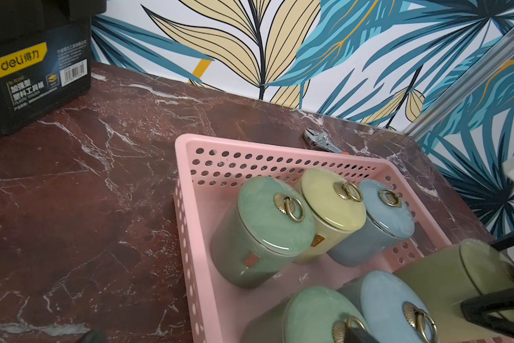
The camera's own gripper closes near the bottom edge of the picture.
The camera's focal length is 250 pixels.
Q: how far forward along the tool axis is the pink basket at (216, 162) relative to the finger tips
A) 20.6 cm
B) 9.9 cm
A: A) 20.6 cm
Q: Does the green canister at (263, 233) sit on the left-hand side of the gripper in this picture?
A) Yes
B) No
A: B) No
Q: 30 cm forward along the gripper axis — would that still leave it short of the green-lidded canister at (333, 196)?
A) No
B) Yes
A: A) No
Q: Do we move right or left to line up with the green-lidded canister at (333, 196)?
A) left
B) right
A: B) right
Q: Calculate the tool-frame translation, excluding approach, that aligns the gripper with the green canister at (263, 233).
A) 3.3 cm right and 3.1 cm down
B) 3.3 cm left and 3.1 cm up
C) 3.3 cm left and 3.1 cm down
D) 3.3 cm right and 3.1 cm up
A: A) 3.3 cm right and 3.1 cm down
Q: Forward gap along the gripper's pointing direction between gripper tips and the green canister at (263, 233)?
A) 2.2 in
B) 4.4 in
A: B) 4.4 in
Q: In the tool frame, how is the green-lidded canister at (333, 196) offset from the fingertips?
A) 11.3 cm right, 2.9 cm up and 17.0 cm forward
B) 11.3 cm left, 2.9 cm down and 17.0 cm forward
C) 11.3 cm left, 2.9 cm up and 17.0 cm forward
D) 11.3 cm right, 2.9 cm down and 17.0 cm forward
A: D) 11.3 cm right, 2.9 cm down and 17.0 cm forward
